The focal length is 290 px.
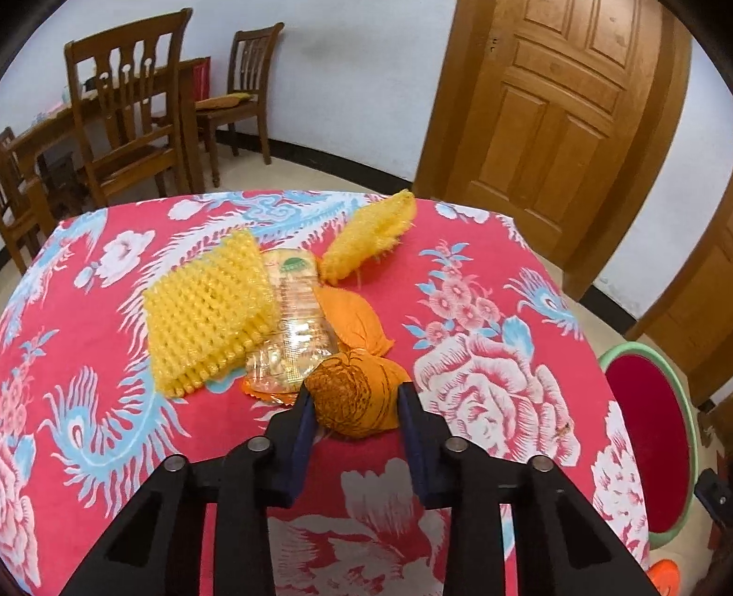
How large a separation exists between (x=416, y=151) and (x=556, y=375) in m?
1.314

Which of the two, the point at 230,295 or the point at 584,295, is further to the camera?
the point at 584,295

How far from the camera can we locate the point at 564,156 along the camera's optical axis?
990mm

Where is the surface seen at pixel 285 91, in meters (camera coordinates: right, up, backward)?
(-0.463, 1.219, -1.330)

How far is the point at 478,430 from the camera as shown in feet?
0.442

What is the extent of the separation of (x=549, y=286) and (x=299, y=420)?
0.821 feet

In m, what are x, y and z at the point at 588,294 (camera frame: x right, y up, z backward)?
(1.058, 0.034, -1.082)

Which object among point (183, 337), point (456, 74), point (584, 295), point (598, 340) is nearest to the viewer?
point (183, 337)

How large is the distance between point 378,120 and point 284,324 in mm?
1409

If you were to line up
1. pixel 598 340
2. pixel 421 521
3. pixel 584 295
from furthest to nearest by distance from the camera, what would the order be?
pixel 584 295 > pixel 598 340 > pixel 421 521

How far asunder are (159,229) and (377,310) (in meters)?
0.209

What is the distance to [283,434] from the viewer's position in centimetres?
8.1

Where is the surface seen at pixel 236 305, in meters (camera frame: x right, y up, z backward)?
(-0.060, -0.003, -0.125)

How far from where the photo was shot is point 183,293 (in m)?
0.140

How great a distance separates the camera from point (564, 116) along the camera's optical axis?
0.878 metres

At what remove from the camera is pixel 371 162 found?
1398 millimetres

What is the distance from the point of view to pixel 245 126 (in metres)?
1.585

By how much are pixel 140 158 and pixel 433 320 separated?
3.574 feet

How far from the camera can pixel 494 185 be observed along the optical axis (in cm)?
129.4

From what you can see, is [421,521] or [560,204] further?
[560,204]

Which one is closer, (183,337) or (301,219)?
(183,337)

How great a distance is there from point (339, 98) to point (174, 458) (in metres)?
1.598

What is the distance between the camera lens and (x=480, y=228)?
28.1cm
